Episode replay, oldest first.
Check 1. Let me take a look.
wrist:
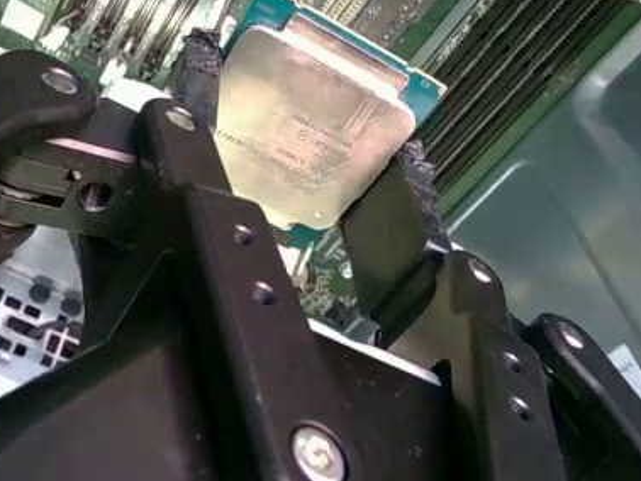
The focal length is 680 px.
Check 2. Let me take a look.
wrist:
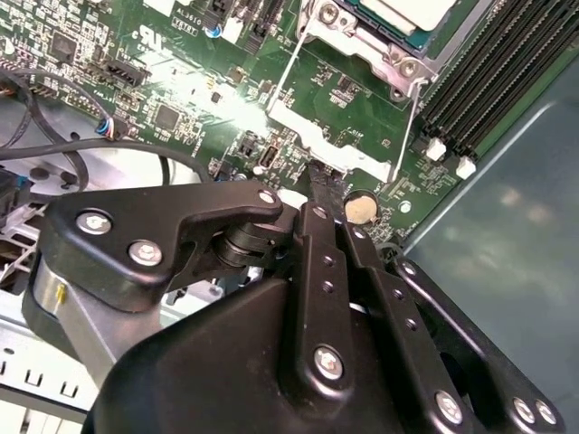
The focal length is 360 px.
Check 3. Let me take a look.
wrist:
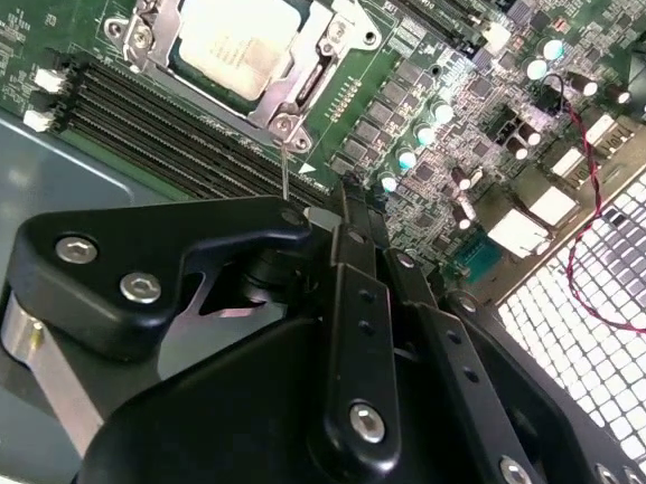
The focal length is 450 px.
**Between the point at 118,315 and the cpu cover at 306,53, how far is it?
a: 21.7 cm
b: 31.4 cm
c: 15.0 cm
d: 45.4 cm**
c: 15.0 cm

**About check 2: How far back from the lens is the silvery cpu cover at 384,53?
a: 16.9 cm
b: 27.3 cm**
a: 16.9 cm

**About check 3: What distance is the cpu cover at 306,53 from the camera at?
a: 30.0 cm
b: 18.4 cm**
b: 18.4 cm

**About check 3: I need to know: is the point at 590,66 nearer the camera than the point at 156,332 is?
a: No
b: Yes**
a: No

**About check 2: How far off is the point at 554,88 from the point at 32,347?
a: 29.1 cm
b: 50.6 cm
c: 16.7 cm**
a: 29.1 cm

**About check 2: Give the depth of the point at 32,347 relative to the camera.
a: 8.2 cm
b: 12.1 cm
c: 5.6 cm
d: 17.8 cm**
d: 17.8 cm

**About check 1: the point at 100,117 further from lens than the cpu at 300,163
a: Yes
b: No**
b: No

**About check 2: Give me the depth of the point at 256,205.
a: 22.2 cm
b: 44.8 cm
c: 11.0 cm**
c: 11.0 cm

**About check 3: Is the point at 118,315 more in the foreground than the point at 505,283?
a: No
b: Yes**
b: Yes

